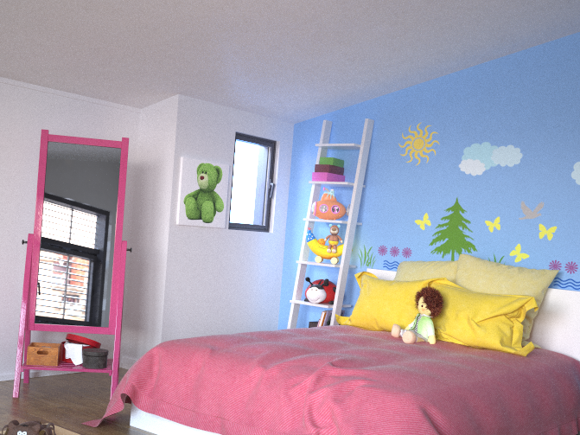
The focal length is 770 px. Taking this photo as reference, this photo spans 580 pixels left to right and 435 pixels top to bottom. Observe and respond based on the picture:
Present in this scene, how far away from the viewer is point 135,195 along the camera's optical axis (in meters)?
5.21

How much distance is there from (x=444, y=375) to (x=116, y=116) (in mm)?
2873

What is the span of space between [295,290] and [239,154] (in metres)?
1.06

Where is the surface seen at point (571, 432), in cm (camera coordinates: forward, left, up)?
(393, -147, -112)

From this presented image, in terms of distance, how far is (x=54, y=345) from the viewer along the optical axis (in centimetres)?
436

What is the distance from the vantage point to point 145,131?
5.18 metres

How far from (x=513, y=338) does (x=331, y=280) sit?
1759mm

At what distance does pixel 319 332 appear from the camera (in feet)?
14.1

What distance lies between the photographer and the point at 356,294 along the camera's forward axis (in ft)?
18.0

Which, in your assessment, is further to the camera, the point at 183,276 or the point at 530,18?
the point at 183,276

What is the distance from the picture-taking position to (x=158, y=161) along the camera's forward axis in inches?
200

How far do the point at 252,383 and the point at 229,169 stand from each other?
2387 millimetres

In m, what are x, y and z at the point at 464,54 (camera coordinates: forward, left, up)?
(4.83, -1.08, 1.00)

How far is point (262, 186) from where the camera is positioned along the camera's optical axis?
5.78 meters

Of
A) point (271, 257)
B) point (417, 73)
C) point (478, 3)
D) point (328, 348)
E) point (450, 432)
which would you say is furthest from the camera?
point (271, 257)

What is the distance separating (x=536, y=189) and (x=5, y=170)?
3.17m

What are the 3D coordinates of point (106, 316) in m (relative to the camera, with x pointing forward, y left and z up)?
(4.36, 1.05, -0.57)

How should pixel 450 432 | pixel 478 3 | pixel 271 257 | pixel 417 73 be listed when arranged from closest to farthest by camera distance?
pixel 450 432 → pixel 478 3 → pixel 417 73 → pixel 271 257

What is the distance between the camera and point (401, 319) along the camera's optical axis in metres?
4.45

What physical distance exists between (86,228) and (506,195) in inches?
101

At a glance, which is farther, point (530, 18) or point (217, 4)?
point (530, 18)

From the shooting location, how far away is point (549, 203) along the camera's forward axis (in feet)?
15.3

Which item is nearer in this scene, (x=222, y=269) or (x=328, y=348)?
(x=328, y=348)
